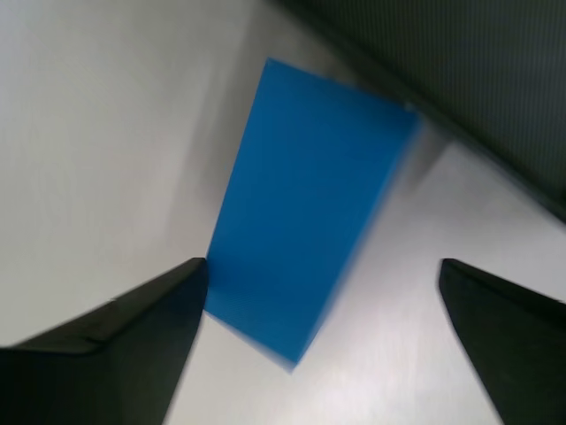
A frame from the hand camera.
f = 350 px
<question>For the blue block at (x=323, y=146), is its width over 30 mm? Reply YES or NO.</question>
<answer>YES</answer>
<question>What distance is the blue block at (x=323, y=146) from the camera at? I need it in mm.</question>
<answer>95</answer>
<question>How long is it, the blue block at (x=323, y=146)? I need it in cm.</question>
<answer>8.1</answer>
